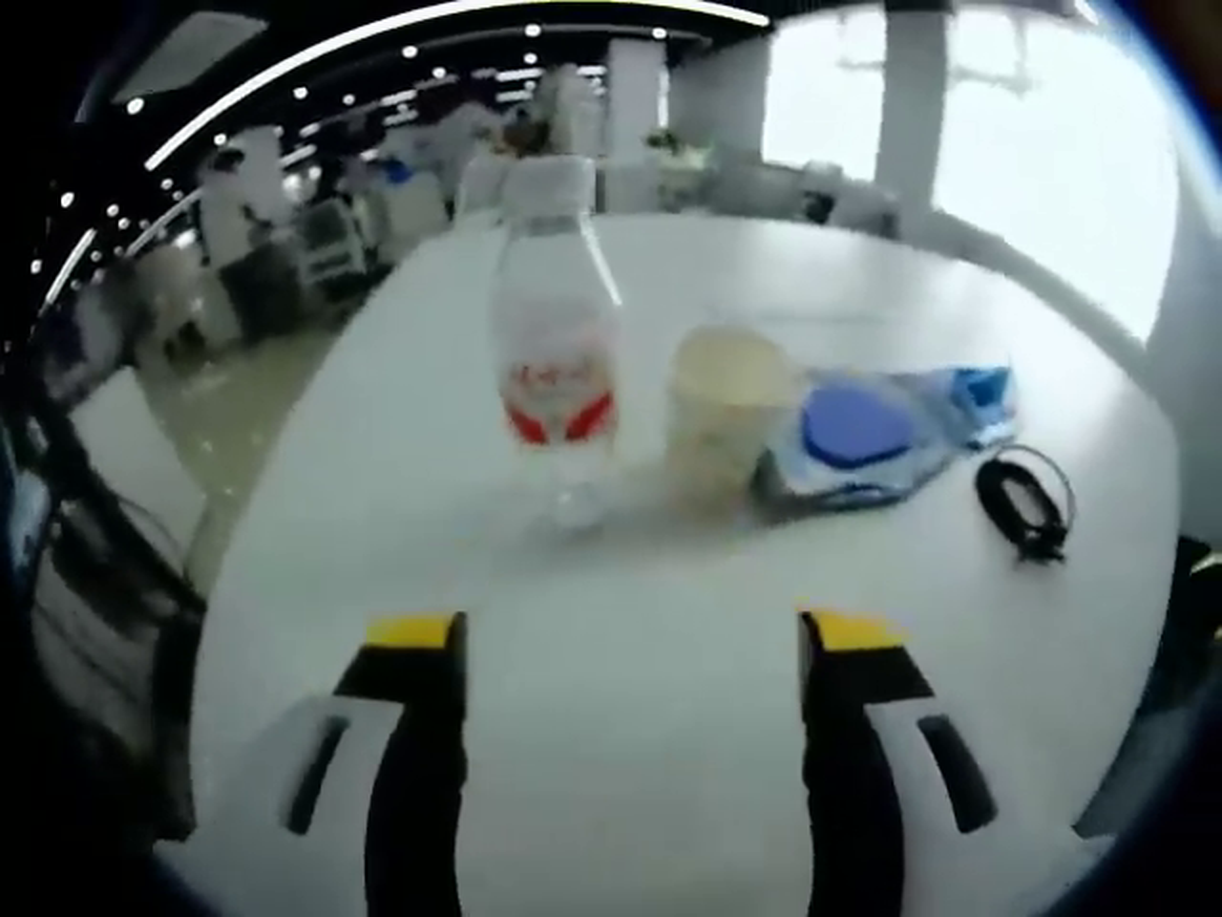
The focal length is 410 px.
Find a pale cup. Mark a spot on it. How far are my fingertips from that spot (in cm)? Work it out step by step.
Where the fingertips would meet: pixel (619, 606), depth ≈ 12.4 cm
Pale cup: pixel (726, 411), depth ≈ 17.6 cm
Forward = object depth − fingertip depth = 17.6 − 12.4 = 5.2 cm
Right of the fingertips ≈ 4.7 cm
Down from the fingertips ≈ -6.7 cm
Straight-line distance = √(forward² + right² + down²) = √(5.2² + 4.7² + (-6.7)²) = 9.7 cm
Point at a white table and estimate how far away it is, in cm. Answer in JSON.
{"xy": [631, 765], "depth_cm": 12.7}
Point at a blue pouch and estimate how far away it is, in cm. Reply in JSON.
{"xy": [869, 436], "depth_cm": 25.3}
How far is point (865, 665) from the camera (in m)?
0.07
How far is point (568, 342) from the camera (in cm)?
15.2
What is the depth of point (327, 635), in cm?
15.4
